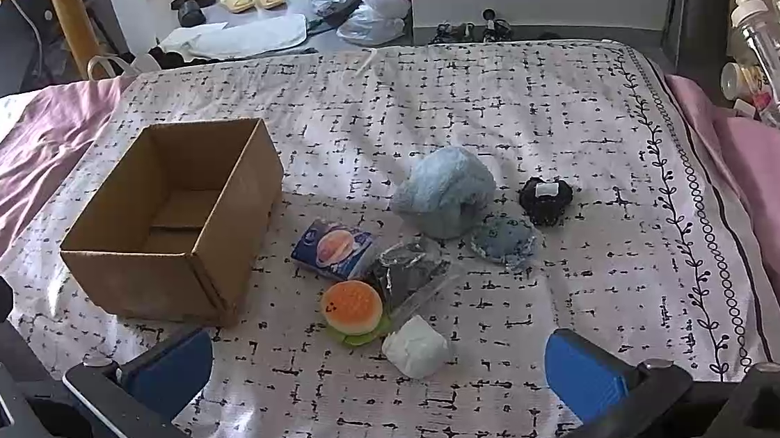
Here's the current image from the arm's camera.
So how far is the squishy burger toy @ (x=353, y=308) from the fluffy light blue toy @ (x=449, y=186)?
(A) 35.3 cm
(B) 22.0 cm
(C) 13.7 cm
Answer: C
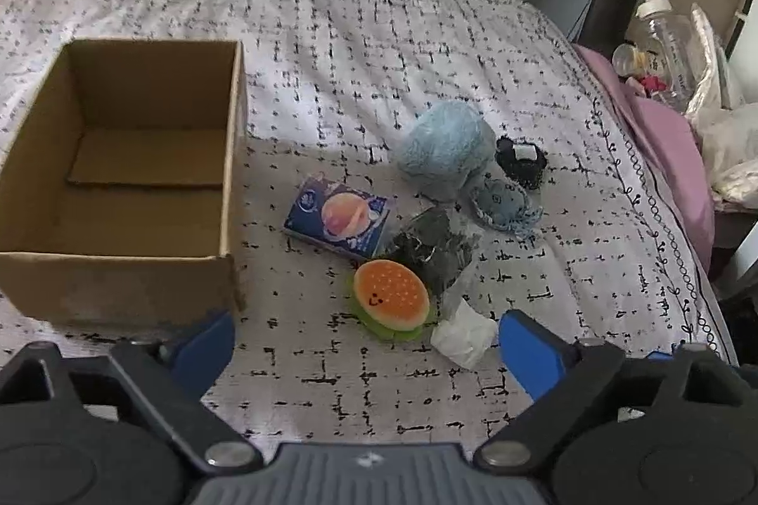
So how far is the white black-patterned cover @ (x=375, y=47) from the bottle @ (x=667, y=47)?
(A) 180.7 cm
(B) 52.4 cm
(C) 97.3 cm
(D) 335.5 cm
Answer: B
